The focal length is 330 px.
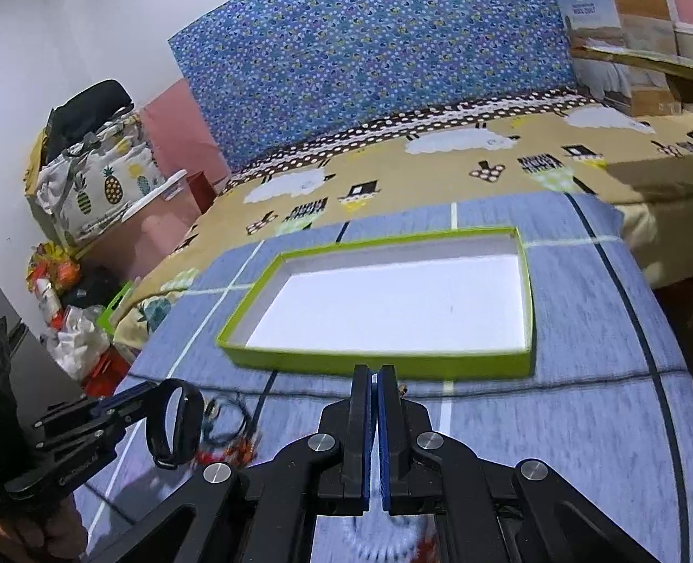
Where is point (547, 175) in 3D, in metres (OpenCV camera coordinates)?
(0.392, -0.214, 0.550)

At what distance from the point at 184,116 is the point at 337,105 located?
78.0 centimetres

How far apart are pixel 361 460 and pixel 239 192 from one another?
124.6 centimetres

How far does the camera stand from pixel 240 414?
0.266 meters

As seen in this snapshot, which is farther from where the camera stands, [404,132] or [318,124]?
[318,124]

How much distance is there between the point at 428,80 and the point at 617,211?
1.097 metres

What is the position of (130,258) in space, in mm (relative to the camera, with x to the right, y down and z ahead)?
(-816, -90, 1071)

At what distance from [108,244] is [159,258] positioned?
0.231 meters

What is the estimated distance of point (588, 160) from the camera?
0.548m

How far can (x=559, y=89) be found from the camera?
1032 mm

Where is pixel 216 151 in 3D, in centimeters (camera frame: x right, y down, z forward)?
(-65.4, -64.4, 148.4)

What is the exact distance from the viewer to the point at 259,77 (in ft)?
4.103

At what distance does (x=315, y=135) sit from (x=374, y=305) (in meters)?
1.280

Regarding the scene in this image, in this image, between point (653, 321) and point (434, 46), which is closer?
point (653, 321)

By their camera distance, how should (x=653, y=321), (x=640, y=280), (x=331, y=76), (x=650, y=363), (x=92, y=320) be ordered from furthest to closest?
(x=331, y=76) > (x=92, y=320) > (x=640, y=280) > (x=653, y=321) > (x=650, y=363)

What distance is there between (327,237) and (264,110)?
3.885 feet

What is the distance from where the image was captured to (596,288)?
229mm

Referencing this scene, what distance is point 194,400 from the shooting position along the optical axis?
200mm

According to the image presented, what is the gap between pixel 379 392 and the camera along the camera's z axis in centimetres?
10.3

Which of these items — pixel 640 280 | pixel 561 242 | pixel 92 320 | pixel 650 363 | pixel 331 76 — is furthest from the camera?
pixel 331 76

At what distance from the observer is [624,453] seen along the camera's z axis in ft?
0.412

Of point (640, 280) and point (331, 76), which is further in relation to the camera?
point (331, 76)

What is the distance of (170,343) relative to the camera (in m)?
0.402
